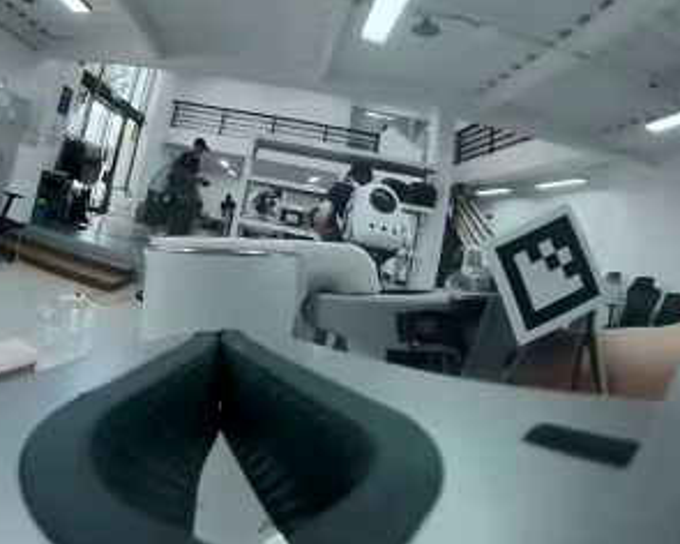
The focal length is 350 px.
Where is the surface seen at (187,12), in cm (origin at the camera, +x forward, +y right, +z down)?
(236.7, -126.7, -235.6)

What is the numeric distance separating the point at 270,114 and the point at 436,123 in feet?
7.341

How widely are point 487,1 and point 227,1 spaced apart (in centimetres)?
208.0

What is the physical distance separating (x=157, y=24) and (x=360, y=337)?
3.794 m

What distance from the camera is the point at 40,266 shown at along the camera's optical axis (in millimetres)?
2719

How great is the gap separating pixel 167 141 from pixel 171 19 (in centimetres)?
205.3

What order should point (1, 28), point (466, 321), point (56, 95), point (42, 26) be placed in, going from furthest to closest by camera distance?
point (56, 95) > point (42, 26) > point (1, 28) > point (466, 321)

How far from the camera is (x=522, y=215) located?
17.948 ft

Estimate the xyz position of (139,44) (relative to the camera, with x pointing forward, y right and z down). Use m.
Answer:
(2.867, -2.144, -2.519)

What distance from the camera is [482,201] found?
19.659 feet

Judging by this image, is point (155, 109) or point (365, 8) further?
point (155, 109)

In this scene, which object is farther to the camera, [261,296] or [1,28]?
[1,28]

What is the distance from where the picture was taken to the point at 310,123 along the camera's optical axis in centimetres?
464.3

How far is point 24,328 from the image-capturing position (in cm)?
167.5

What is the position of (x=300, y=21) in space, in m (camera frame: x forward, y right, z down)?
(2.545, -0.213, -2.152)

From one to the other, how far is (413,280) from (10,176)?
467.0cm

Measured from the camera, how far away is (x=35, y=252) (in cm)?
275.3

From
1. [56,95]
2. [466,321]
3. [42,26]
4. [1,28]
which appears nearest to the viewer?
[466,321]

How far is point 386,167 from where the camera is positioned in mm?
3516

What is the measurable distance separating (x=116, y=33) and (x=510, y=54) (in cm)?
415.2

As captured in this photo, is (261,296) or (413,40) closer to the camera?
(261,296)

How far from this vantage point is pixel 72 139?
3542 millimetres

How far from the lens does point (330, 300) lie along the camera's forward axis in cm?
26.6
